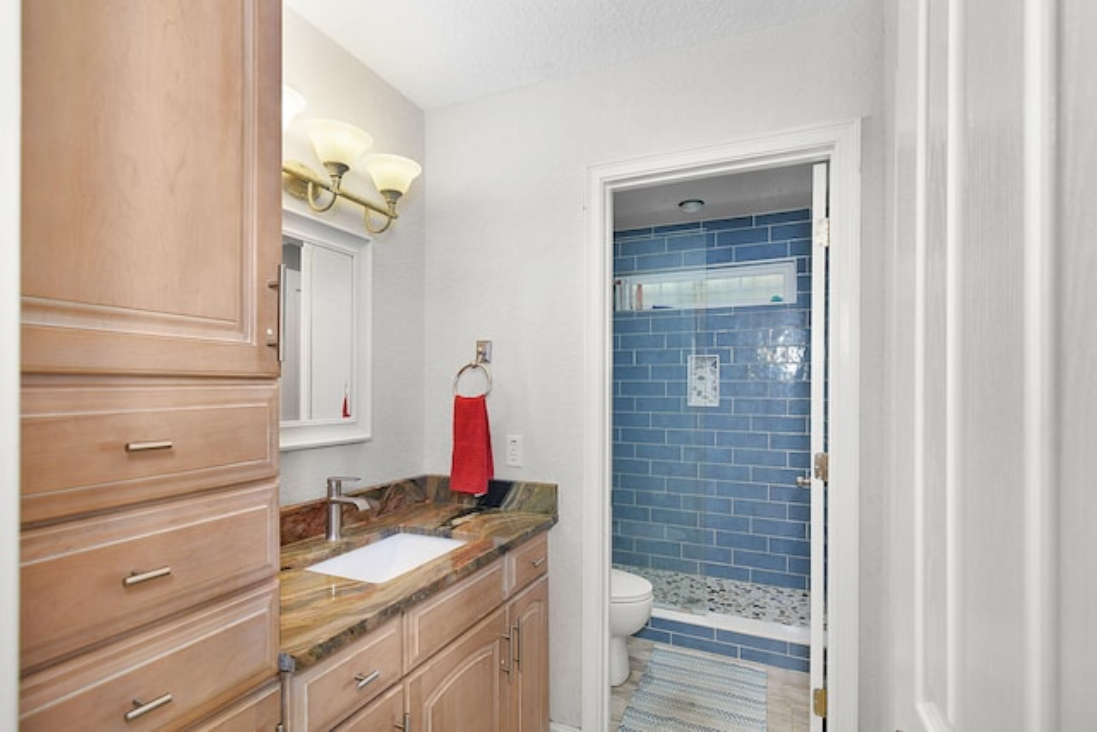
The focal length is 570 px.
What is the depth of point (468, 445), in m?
2.098
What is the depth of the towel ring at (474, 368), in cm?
224.6
